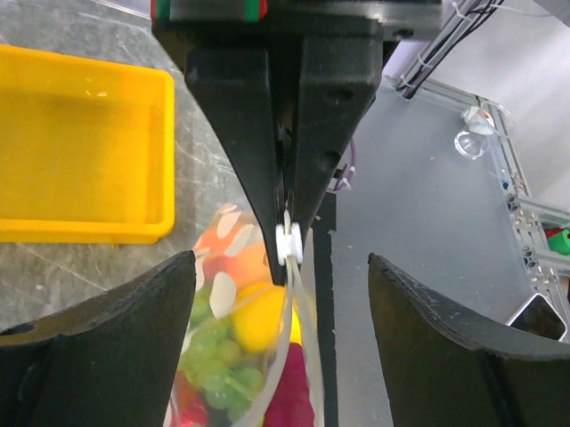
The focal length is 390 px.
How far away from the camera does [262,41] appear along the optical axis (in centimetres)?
10.3

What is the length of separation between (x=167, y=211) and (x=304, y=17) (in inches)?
14.35

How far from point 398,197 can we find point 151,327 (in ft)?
1.957

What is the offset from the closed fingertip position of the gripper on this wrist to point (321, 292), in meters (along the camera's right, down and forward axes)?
(0.050, 0.087, 0.365)

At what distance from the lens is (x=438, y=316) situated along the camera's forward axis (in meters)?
0.085

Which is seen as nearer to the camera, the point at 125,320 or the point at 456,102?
the point at 125,320

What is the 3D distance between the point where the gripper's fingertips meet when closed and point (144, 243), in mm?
362

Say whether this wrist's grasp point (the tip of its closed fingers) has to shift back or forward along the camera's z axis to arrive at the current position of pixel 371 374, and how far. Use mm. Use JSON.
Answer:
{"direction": "forward", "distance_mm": 333}

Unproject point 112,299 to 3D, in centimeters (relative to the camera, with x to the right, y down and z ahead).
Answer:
(-4.3, 2.2, 9.8)

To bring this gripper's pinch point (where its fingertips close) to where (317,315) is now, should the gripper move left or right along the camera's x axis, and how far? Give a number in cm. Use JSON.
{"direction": "right", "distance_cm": 4.4}

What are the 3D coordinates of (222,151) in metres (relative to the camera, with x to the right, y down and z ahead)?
(-0.093, -0.092, 0.579)

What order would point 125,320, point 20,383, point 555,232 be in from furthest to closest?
point 555,232 → point 125,320 → point 20,383

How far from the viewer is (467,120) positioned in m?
0.819

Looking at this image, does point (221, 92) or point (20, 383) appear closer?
point (20, 383)

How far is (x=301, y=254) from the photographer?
167 mm

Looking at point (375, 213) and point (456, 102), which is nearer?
point (375, 213)

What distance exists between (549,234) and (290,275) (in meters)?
0.798

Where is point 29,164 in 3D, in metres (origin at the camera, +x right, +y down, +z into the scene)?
(-0.308, -0.060, 0.470)

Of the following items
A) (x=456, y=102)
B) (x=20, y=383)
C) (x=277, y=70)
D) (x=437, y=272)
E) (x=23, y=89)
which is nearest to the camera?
(x=20, y=383)

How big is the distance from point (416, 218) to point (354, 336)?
0.248 metres

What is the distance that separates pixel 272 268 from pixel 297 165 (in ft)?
0.192

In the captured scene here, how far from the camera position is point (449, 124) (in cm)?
81.5

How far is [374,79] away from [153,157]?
473 millimetres

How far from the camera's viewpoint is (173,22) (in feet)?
0.318

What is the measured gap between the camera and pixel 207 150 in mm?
570

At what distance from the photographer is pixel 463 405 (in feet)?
0.211

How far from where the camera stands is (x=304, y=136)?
0.410ft
